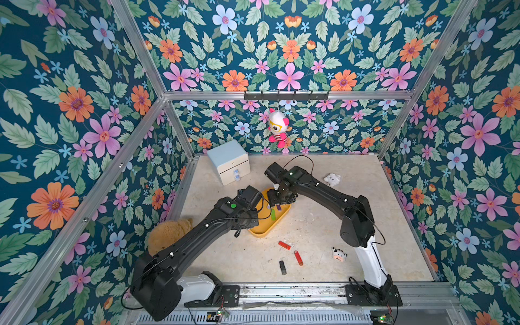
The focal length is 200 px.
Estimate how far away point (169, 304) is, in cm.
42.5
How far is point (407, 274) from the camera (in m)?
0.804
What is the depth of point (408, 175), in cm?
101.8
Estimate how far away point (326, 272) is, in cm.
80.9
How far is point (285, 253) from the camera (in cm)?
86.0
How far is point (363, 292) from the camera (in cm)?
75.6
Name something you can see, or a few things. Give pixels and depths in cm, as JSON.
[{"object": "red translucent usb drive", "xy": [299, 258], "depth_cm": 84.2}, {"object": "black white cow toy", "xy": [338, 254], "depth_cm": 83.1}, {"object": "brown teddy bear", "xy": [165, 231], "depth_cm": 70.1}, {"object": "red capped usb drive", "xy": [288, 247], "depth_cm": 86.6}, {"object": "aluminium front rail", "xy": [292, 303], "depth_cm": 73.6}, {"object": "white mini drawer cabinet", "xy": [231, 160], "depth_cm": 98.5}]
